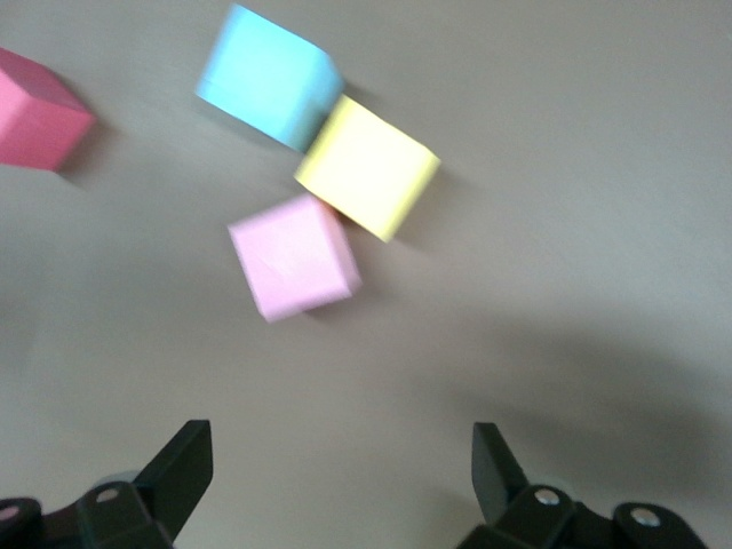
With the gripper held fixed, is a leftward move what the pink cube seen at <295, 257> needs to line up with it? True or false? False.
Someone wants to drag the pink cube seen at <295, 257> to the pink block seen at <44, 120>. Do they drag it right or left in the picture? Left.
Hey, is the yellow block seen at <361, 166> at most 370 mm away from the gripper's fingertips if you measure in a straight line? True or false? True.
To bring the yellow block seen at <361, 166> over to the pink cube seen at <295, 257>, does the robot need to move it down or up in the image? Down.
